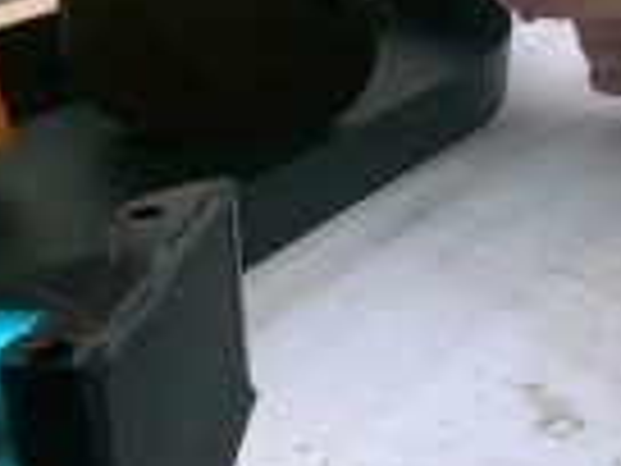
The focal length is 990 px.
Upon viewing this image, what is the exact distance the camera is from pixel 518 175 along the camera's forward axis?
0.36 m

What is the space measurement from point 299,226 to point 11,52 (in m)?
0.15

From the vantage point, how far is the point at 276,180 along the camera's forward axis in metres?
0.31

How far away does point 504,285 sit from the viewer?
0.997 ft

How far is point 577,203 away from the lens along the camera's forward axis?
0.34m

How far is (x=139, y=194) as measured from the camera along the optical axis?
13.94 inches

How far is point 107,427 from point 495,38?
379 mm

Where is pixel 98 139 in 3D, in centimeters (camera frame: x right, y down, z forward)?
(-7.8, -3.5, 38.9)

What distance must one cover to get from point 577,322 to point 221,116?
153 mm

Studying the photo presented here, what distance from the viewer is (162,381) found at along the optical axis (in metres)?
0.09

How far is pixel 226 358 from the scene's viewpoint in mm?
106

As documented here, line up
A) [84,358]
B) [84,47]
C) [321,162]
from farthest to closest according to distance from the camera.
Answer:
[84,47] > [321,162] > [84,358]

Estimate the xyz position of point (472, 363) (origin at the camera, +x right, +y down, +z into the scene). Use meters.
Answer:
(0.046, 0.036, 0.273)

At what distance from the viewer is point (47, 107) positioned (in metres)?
0.41

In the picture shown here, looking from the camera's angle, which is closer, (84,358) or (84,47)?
(84,358)

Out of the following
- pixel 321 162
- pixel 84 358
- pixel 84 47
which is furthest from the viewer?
pixel 84 47

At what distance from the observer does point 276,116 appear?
368 mm

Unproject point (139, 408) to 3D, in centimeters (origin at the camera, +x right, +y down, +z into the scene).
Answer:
(-1.3, 1.4, 8.3)

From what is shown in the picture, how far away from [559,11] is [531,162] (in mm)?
57

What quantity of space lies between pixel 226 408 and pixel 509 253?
22.5cm

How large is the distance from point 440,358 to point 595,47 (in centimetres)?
15.4

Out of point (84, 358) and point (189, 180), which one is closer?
point (84, 358)
